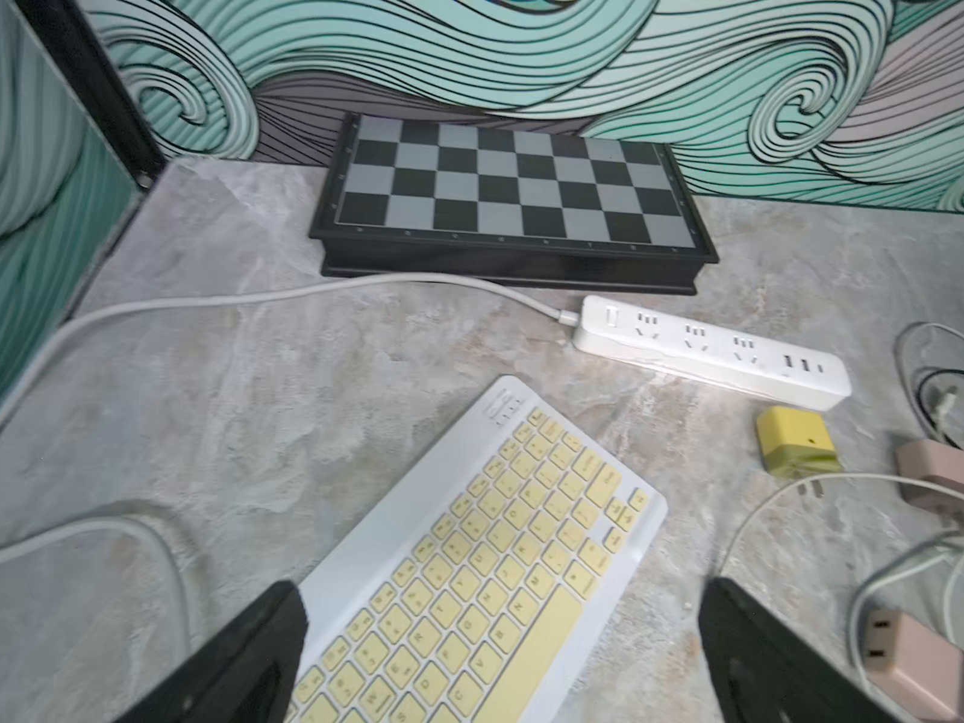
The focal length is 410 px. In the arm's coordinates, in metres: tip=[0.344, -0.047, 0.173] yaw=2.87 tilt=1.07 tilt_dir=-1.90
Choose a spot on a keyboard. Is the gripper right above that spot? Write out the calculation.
Keyboard: at (460, 600)
Spot straight below the gripper: (469, 636)
Gap right in the image: about -0.006 m
Gap up in the image: about 0.017 m
Image right, in the arm's axes = (cos(yaw), sin(yaw)) = (cos(2.87), sin(2.87)) = (-0.963, 0.268)
Image up, in the arm's axes = (-sin(yaw), cos(yaw)) = (-0.268, -0.963)
Move = gap right * image right + gap up * image up = -0.006 * (-0.963, 0.268) + 0.017 * (-0.268, -0.963) = (0.001, -0.018) m
Goal = tip + move = (0.344, -0.047) + (0.001, -0.018) = (0.345, -0.065) m
Distance to move = sqrt(0.001^2 + (-0.018)^2) = 0.018 m
Lined up (within 0.02 m)? 0.018 < 0.02, so yes
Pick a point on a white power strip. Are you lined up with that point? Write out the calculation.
White power strip: at (685, 347)
Spot straight below the gripper: (469, 636)
Gap right in the image: about 0.171 m
Gap up in the image: about 0.189 m
Image right, in the arm's axes = (cos(yaw), sin(yaw)) = (cos(2.87), sin(2.87)) = (-0.963, 0.268)
Image up, in the arm's axes = (-sin(yaw), cos(yaw)) = (-0.268, -0.963)
Move = gap right * image right + gap up * image up = 0.171 * (-0.963, 0.268) + 0.189 * (-0.268, -0.963) = (-0.215, -0.136) m
Goal = tip + move = (0.344, -0.047) + (-0.215, -0.136) = (0.129, -0.183) m
Distance to move = sqrt((-0.215)^2 + (-0.136)^2) = 0.254 m
Lined up (within 0.02 m)? 0.254 >= 0.02, so no
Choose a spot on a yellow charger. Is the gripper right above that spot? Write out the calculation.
Yellow charger: at (798, 450)
Spot straight below the gripper: (469, 636)
Gap right in the image: about 0.232 m
Gap up in the image: about 0.106 m
Image right, in the arm's axes = (cos(yaw), sin(yaw)) = (cos(2.87), sin(2.87)) = (-0.963, 0.268)
Image up, in the arm's axes = (-sin(yaw), cos(yaw)) = (-0.268, -0.963)
Move = gap right * image right + gap up * image up = 0.232 * (-0.963, 0.268) + 0.106 * (-0.268, -0.963) = (-0.252, -0.040) m
Goal = tip + move = (0.344, -0.047) + (-0.252, -0.040) = (0.092, -0.087) m
Distance to move = sqrt((-0.252)^2 + (-0.040)^2) = 0.255 m
Lined up (within 0.02 m)? 0.255 >= 0.02, so no
